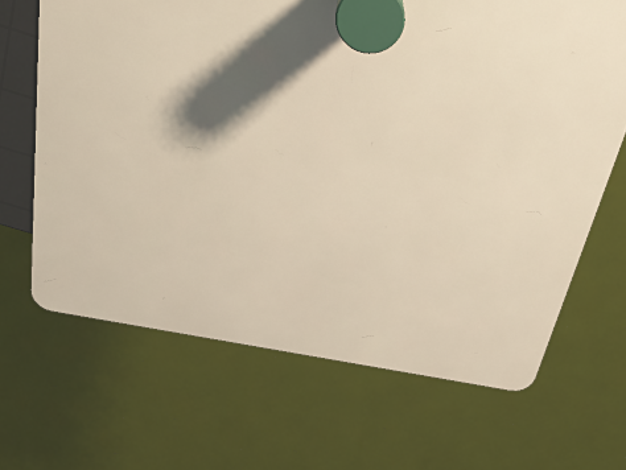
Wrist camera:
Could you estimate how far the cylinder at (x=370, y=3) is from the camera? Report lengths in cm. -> Around 34.1 centimeters.
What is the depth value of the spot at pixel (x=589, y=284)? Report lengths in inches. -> Around 56.2 inches.
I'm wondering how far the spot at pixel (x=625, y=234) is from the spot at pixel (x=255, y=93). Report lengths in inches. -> Around 42.7 inches.
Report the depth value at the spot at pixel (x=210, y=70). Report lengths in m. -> Around 0.447 meters.
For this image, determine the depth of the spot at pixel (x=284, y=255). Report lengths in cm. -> Around 49.9 centimeters.
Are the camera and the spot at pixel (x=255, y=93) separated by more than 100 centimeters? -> Nope.
